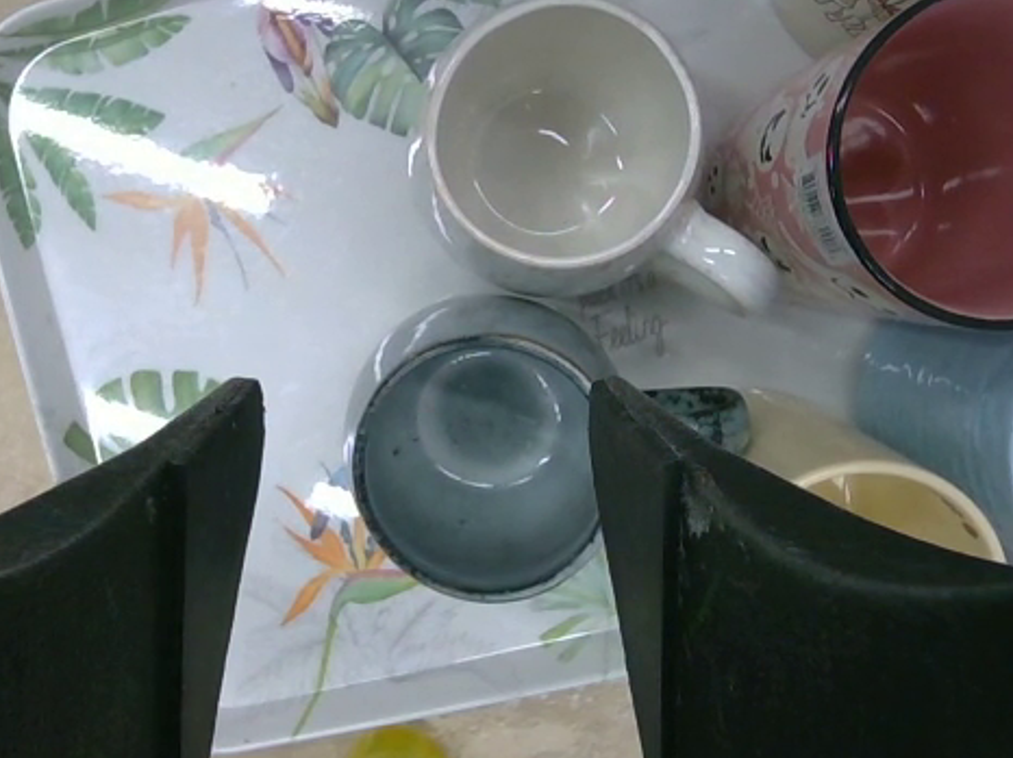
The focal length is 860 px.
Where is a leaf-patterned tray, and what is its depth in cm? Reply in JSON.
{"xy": [188, 127], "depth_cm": 34.0}
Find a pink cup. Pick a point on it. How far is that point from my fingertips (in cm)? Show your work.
Where the fingertips would meet: pixel (425, 393), depth ≈ 15.0 cm
Pink cup: pixel (922, 181), depth ≈ 29.7 cm
Forward = object depth - fingertip depth = 29.7 - 15.0 = 14.7 cm
Right of the fingertips ≈ 17.3 cm
Down from the fingertips ≈ -5.8 cm
Total distance = √(forward² + right² + down²) = √(14.7² + 17.3² + (-5.8)²) = 23.4 cm
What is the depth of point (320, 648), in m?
0.350
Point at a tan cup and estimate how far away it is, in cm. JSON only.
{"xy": [801, 444], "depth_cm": 25.9}
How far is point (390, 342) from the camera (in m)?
0.334
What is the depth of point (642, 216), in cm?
25.2
